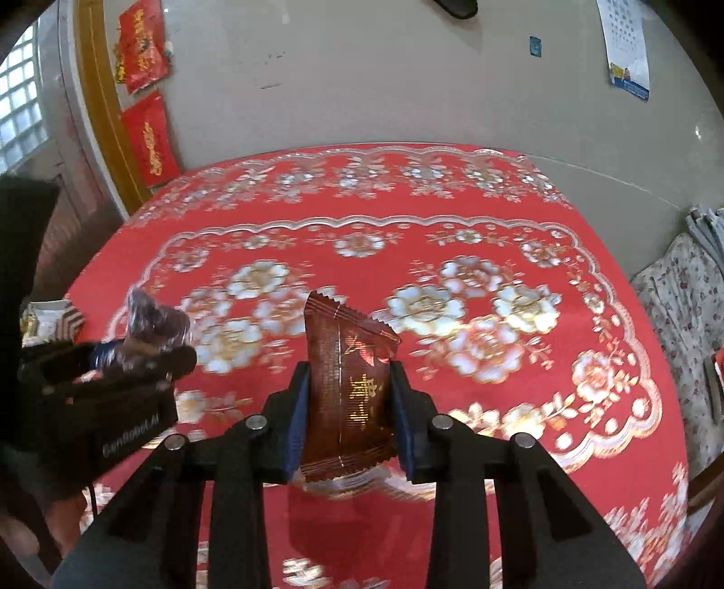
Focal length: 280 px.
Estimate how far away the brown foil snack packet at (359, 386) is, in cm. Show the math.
Physical size ~ 2.9 cm
Edges: (310, 386), (388, 387)
Size in the image = sqrt((388 - 310)**2 + (387 - 386)**2) = 78 px
Depth = focal length * physical size / size in the image = 280 * 2.9 / 78 = 10.4 cm
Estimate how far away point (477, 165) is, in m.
0.41
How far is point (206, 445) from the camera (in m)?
0.07
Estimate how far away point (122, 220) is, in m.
0.60
